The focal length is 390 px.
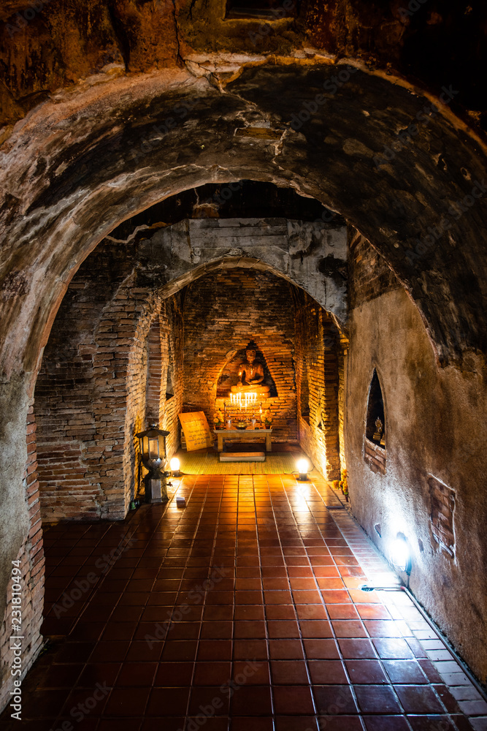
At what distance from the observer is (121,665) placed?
3.19 metres

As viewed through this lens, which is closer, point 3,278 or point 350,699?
point 3,278

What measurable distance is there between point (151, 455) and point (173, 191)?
184 inches

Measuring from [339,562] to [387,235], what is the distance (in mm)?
3698

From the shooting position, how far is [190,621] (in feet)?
12.1

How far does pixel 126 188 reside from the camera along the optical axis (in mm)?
2994

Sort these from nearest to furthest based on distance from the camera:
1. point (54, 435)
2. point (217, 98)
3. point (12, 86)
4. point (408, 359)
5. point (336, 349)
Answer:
point (12, 86)
point (217, 98)
point (408, 359)
point (54, 435)
point (336, 349)

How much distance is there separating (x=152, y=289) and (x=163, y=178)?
304 centimetres

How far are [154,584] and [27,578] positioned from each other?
5.12 feet

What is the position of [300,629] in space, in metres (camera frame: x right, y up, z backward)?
(0.52, -2.40, -3.54)

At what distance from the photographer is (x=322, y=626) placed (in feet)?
11.7

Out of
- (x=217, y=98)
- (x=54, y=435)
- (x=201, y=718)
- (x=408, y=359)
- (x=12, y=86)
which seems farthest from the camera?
(x=54, y=435)

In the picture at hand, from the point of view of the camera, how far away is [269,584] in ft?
13.8

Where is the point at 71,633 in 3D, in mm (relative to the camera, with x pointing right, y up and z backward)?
(-1579, -2463, -3578)

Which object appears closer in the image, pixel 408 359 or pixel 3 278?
pixel 3 278

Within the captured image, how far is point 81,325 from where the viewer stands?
18.8ft

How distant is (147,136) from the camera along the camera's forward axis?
8.26 feet

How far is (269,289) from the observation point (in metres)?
10.7

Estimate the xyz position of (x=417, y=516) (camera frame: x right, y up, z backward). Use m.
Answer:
(1.70, -1.47, -3.80)

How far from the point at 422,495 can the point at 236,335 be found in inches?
307

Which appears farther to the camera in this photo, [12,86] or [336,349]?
[336,349]

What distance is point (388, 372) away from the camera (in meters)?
4.45

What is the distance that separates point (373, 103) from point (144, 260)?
4.64 meters
